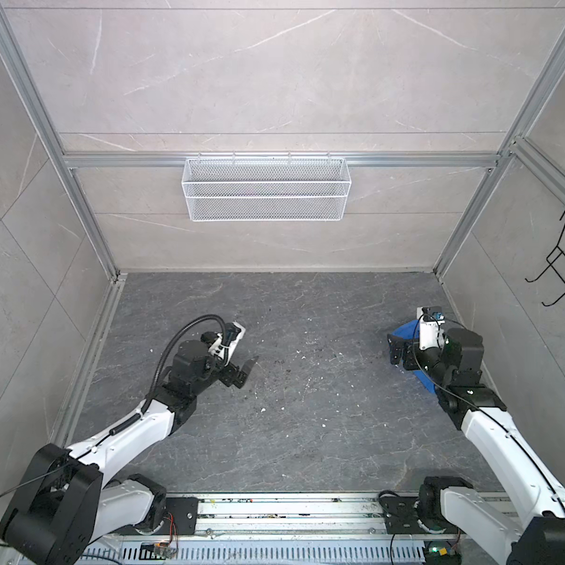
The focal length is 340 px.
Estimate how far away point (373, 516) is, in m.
0.760
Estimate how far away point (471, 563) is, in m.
0.701
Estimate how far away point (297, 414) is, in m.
0.903
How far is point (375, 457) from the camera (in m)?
0.834
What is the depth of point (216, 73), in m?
0.792
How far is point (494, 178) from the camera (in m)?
0.968
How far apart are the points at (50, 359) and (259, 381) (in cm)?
57.0
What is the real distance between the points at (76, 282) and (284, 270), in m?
0.682
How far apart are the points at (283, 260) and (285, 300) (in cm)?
17.4
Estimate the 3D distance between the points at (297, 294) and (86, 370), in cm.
69.3
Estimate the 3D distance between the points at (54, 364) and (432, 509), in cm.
96.2
